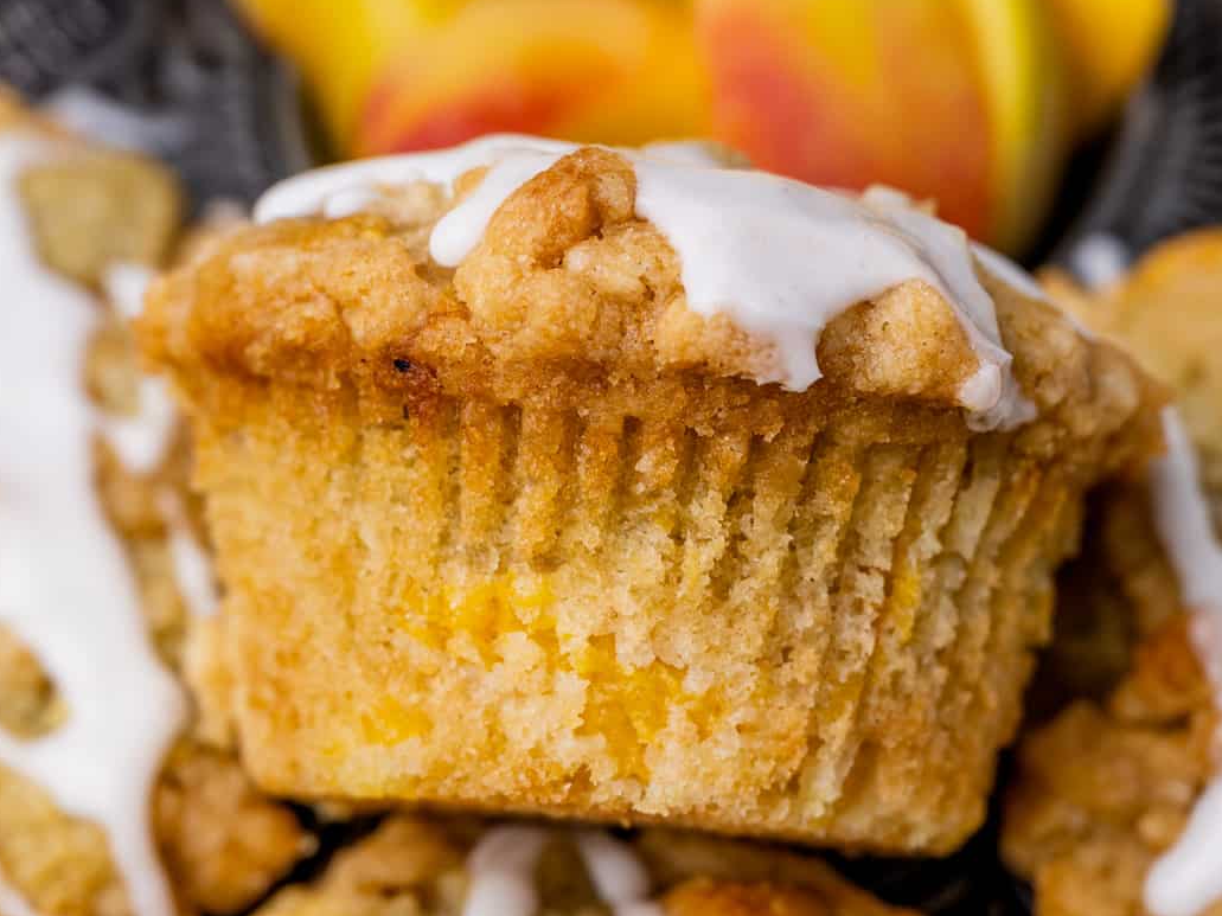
**Question:** which one closer to camera, the sliced peach at <831, 23> or the muffin top at <632, 293>?
**Answer:** Measured from the camera, the closer of the sliced peach at <831, 23> and the muffin top at <632, 293> is the muffin top.

**Question:** Figure out the length of the muffin top at <632, 293>. (in cm)
**Answer:** The actual length of the muffin top at <632, 293> is close to 6.5 cm.

